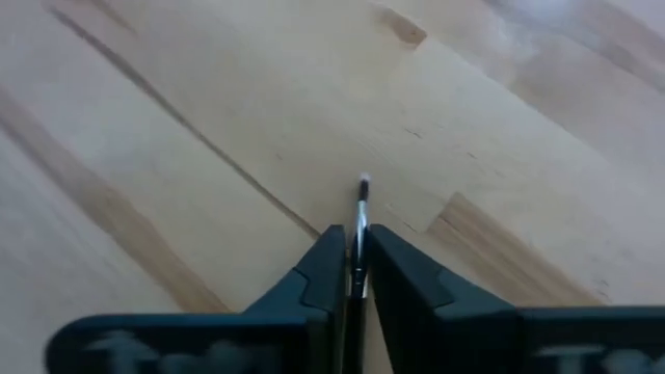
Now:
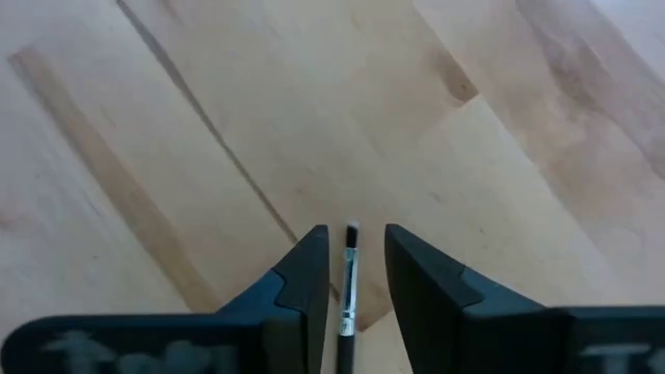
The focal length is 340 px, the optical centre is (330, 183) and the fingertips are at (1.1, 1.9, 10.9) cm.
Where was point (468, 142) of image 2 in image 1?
[432, 79]
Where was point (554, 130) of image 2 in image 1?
[508, 51]
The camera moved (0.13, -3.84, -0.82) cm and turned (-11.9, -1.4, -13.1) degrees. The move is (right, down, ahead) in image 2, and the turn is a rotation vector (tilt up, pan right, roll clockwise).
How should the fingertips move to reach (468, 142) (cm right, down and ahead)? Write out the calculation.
Same point in image 1: (432, 79)
Lens distortion: small
Without the rotation = (432, 79) rotated by (11.9, 1.4, 13.1) degrees = (482, 25)
Disparity in y = 25 - 142 = -117 px
Pixels from centre = 25 - 183 = -158 px
Depth = (focal length × move down - pixels from centre × move ahead) / disparity = (340 × (-3.84) - (-158) × (-0.82)) / (-117) = (-1305.6 - 129.56) / (-117) = -1435.16 / (-117) = 12.3 cm
Right of the camera = (x - centre x) × depth / focal length = (468 - 330) × 12.3 / 340 = 5.0 cm
Down from the camera = (y - centre y) × depth / focal length = (142 - 183) × 12.3 / 340 = -1.5 cm
Offset = (right, down, depth) - fingertips = (5.0, -1.5, 12.3) - (1.1, 1.9, 10.9) = (3.9, -3.4, 1.4) cm
If I closed now, would that point be between the fingertips? no
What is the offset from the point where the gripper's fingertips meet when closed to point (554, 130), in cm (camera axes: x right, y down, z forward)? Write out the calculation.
Same point in image 1: (508, 51)
Lens distortion: small
Without the rotation = (508, 51) rotated by (11.9, 1.4, 13.1) degrees = (574, 12)
Disparity in y = 12 - 130 = -118 px
Pixels from centre = 12 - 183 = -171 px
Depth = (focal length × move down - pixels from centre × move ahead) / disparity = (340 × (-3.84) - (-171) × (-0.82)) / (-118) = (-1305.6 - 140.22) / (-118) = -1445.82 / (-118) = 12.3 cm
Right of the camera = (x - centre x) × depth / focal length = (554 - 330) × 12.3 / 340 = 8.1 cm
Down from the camera = (y - centre y) × depth / focal length = (130 - 183) × 12.3 / 340 = -1.9 cm
Offset = (right, down, depth) - fingertips = (8.1, -1.9, 12.3) - (1.1, 1.9, 10.9) = (7.0, -3.8, 1.4) cm
If I closed now, would that point be between the fingertips? no
